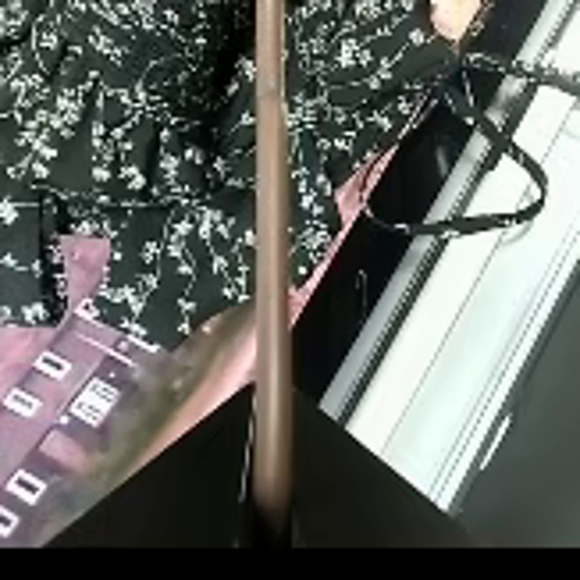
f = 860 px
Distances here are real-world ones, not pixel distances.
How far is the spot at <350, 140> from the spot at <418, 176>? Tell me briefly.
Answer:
~44 mm
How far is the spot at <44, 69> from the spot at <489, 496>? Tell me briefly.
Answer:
~312 mm
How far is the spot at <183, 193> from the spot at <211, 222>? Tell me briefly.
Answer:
~21 mm
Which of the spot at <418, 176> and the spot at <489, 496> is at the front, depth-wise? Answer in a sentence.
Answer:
The spot at <489, 496> is closest.
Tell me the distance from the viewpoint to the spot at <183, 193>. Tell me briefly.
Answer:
Approximately 438 mm.
